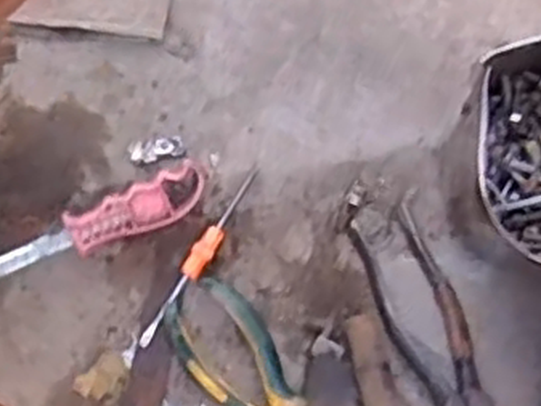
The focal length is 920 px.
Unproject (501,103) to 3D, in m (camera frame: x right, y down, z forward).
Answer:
(0.144, -0.063, 0.582)

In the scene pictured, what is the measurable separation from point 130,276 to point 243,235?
0.262ft

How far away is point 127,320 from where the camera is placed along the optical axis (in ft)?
1.953

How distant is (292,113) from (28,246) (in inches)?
7.78

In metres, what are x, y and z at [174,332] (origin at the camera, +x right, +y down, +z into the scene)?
(-0.061, 0.081, 0.573)

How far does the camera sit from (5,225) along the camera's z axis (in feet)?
1.918

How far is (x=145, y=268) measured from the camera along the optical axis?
607mm

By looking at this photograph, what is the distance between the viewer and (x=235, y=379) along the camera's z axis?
57.6 cm

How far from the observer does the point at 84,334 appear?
59.4 cm

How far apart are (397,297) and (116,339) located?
0.182 metres

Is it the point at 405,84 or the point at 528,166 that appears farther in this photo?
the point at 405,84

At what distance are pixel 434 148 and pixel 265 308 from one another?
0.157 m

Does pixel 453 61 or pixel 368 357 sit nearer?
pixel 368 357

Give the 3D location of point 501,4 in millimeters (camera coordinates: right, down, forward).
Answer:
(160, -139, 645)

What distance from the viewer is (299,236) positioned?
609 millimetres

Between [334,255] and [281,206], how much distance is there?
0.162ft

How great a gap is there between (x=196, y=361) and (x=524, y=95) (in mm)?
264

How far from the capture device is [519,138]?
1.896 ft

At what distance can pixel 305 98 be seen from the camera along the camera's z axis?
63.1 centimetres

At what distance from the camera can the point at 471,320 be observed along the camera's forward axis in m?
0.599
